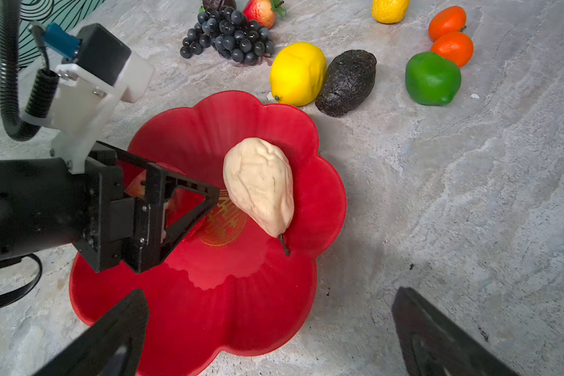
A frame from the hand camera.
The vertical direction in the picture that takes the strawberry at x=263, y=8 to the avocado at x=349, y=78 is down.
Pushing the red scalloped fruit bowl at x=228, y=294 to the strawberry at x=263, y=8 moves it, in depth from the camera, farther
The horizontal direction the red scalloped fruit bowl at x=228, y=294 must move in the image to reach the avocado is right.
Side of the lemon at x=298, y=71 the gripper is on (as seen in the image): left
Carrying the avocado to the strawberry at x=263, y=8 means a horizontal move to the left in the frame.
